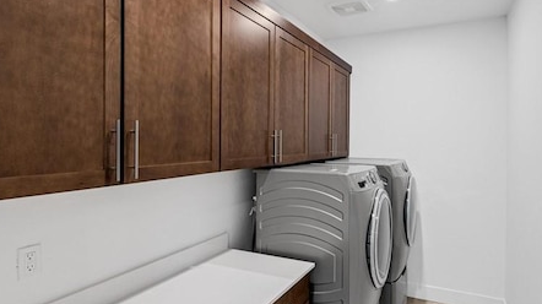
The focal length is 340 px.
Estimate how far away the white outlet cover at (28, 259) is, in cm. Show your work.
Edge pixels: (28, 245), (27, 277)
Real size ≈ 11.5 cm
Apparent size = √((28 − 27)² + (277 − 245)²) = 32 px
Distance = focal length × real size / apparent size = 340 × 11.5 / 32 = 122.2 cm
